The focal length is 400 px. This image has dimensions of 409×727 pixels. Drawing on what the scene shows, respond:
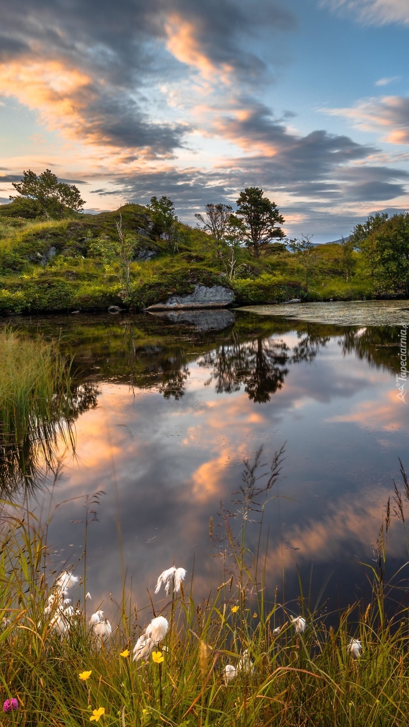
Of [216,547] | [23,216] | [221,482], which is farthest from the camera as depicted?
[23,216]

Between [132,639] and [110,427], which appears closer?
[132,639]

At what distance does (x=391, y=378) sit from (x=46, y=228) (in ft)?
130

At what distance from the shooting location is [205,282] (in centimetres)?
3052

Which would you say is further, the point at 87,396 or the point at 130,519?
the point at 87,396

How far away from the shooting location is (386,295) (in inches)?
1326

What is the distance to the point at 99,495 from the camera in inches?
197

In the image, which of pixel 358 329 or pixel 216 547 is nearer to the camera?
pixel 216 547

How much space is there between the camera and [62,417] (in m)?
7.55

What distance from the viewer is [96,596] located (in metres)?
3.28

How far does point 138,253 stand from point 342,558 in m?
40.8

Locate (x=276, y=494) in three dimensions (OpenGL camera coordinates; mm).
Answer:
(882, -1589, -4887)

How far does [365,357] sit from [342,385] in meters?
3.44

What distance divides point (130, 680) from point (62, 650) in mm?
632

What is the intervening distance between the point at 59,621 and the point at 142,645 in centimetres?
58

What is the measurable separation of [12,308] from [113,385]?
798 inches

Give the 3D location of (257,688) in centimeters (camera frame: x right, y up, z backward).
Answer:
(22, -135, -166)

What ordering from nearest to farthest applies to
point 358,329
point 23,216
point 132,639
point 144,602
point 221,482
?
point 132,639
point 144,602
point 221,482
point 358,329
point 23,216

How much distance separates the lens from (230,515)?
4.36 meters

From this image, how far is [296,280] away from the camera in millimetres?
35469

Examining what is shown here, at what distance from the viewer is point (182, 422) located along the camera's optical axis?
7.68m

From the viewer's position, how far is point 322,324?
20.6m

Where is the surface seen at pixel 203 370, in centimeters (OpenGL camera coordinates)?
(-4, -20, -1185)
